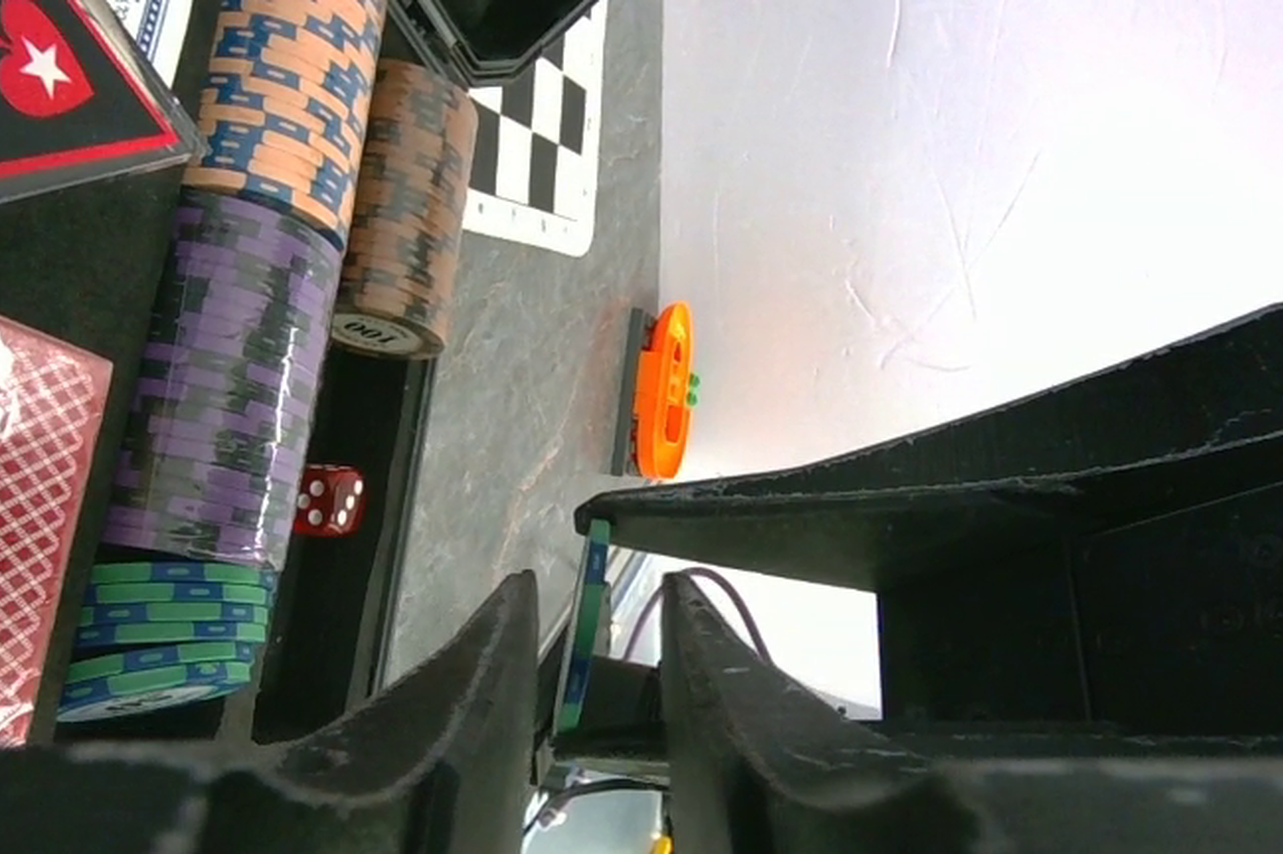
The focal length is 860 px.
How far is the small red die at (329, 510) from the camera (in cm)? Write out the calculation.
Real size ≈ 1.9 cm
Edges: (327, 537), (334, 466)
Apparent size = √((334 - 327)² + (537 - 466)²) = 71 px
Depth = focal length · real size / apparent size = 860 · 1.9 / 71 = 23.0 cm
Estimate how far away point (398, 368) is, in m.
0.245
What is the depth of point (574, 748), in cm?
14.2
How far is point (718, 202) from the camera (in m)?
0.688
